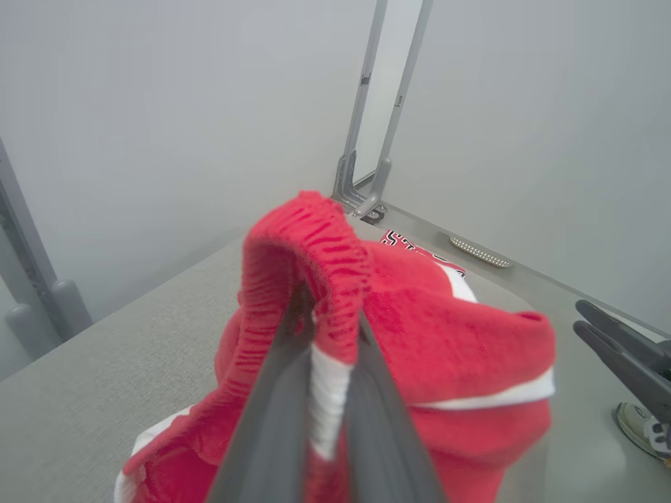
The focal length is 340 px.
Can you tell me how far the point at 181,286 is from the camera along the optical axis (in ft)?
1.470

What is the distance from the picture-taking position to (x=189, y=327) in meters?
0.390

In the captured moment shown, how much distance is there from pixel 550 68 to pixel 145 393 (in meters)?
0.827

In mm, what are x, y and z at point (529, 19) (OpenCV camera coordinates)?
(358, -430, 637)

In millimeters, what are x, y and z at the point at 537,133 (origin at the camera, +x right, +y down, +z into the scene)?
(411, -241, 705)

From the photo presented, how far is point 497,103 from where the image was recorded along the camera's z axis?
2.368ft

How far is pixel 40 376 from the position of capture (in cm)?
31.7

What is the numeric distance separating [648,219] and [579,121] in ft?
0.796

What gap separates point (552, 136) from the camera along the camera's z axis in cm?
69.3

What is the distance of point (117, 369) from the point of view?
334 millimetres

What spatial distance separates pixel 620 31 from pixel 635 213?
13.25 inches

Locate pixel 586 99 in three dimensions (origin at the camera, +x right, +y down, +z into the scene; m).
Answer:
(0.466, -0.283, 0.638)

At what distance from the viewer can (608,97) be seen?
622 mm

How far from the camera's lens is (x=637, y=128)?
0.619 m

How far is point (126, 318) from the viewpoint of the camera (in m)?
0.391

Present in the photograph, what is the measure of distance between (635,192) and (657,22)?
11.50 inches
